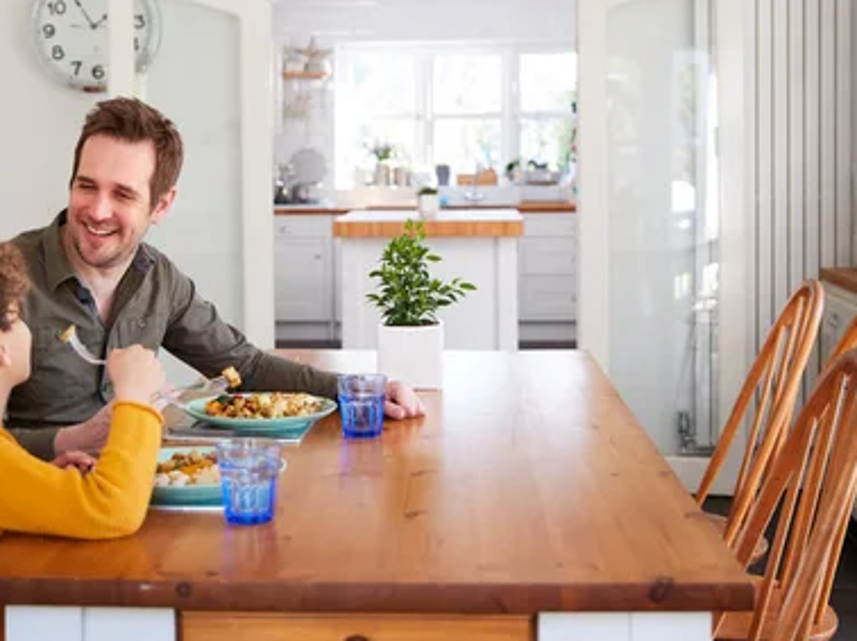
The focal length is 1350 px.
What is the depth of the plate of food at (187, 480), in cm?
176.6
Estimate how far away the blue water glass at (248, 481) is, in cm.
164.4
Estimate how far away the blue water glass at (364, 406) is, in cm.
217.4
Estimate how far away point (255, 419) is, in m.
2.264
